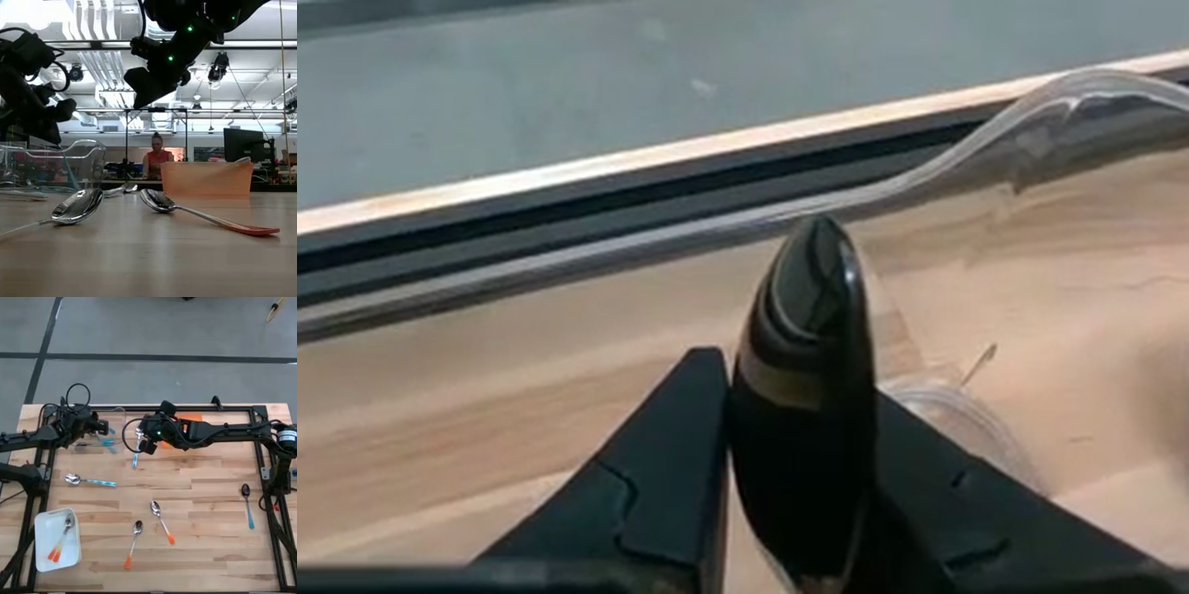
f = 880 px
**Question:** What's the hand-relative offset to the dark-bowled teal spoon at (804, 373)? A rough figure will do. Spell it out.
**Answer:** Right by zero centimetres, up by one centimetre and back by two centimetres

